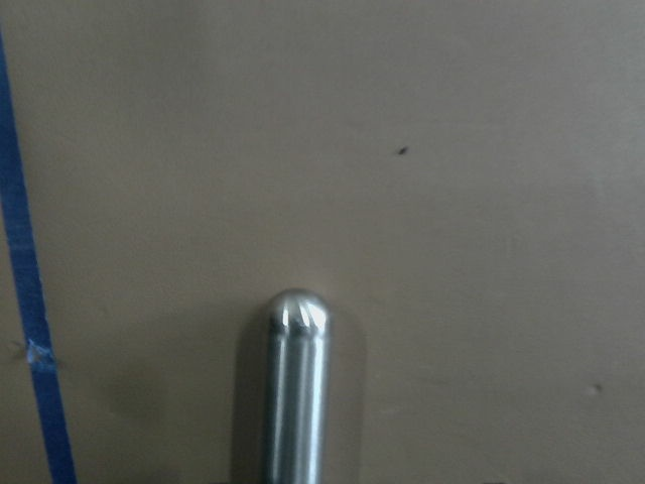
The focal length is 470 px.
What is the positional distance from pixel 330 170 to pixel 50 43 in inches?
4.03

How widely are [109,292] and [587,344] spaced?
6.95 inches

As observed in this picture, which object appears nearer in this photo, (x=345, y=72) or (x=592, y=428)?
(x=345, y=72)

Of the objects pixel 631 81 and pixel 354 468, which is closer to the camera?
pixel 631 81

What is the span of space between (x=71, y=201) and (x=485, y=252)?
14.8cm

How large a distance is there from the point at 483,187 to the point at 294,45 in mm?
80

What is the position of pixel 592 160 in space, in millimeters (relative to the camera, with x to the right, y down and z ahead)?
(93, -29, 162)

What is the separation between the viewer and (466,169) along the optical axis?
0.163 m

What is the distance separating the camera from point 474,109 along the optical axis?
159mm

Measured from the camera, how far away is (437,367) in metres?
0.175

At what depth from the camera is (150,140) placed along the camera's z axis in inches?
6.34

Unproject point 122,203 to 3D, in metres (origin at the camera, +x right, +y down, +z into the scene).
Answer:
(-0.070, -0.015, 0.165)

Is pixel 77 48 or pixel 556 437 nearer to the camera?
pixel 77 48

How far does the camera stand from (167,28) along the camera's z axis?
0.509 feet

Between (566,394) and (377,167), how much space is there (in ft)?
0.367

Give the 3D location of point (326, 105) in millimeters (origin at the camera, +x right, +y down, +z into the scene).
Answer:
(1, -47, 159)

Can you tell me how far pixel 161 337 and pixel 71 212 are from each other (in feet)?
0.180

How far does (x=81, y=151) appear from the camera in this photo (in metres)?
0.162

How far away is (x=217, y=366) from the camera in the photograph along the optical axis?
17.5 centimetres

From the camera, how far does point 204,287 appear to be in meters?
0.170

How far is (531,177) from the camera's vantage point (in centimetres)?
16.3
